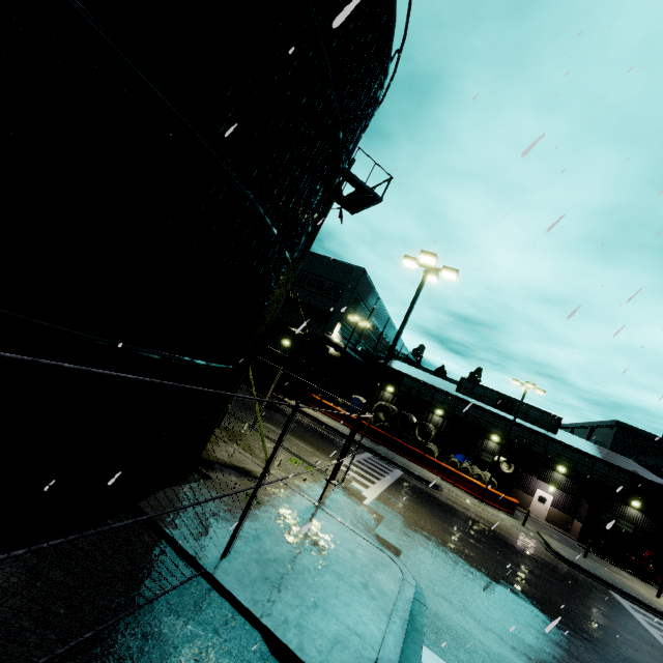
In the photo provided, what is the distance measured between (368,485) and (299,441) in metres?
4.25

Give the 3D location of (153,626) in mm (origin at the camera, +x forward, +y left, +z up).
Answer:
(4262, 2284, -3789)

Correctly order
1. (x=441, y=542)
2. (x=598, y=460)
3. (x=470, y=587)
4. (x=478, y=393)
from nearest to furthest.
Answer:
(x=470, y=587)
(x=441, y=542)
(x=598, y=460)
(x=478, y=393)

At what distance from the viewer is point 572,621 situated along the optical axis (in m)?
11.4

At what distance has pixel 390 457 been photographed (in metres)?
25.4

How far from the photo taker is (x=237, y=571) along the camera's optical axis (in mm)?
5719

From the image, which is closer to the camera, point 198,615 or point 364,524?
point 198,615

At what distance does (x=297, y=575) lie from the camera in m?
6.38

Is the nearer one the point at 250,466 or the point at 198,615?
the point at 198,615

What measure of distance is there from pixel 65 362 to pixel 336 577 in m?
6.46

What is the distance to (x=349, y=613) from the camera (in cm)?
601

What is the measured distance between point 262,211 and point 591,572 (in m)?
26.3

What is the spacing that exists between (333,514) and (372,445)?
1760 cm

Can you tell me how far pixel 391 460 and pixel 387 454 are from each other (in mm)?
2155

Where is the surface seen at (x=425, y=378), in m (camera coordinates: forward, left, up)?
(41.47, -11.73, -5.90)

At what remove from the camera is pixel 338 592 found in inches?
255

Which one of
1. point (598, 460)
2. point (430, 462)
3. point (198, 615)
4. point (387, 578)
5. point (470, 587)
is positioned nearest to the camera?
point (198, 615)

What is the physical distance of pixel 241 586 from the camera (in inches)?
213

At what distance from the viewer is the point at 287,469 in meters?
12.3

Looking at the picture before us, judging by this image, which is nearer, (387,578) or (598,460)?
(387,578)

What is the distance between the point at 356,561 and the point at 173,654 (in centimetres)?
488

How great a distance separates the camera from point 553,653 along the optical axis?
869cm

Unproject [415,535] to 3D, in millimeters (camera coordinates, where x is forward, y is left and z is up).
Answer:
(12406, -3160, -7618)
